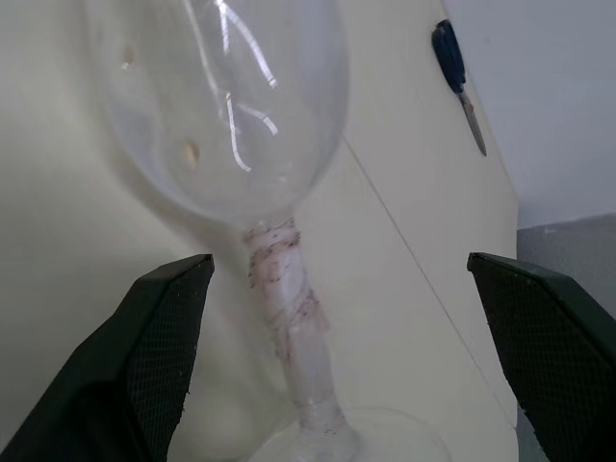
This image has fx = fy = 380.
Prompt: Compute the depth of pixel (x=187, y=336) in camera coordinates. No need to be exact.
Response: 81 mm

Prompt: Pixel (x=95, y=129) and pixel (x=422, y=269): which of them is farther from the lens?
Response: Pixel (x=422, y=269)

Prompt: Can you tell me which is farther away, pixel (x=370, y=183) or pixel (x=593, y=425)?
Response: Pixel (x=370, y=183)

Prompt: What's the camera-distance offset of pixel (x=415, y=283) beyond pixel (x=171, y=314)? No need to be exact.
Response: 190 mm

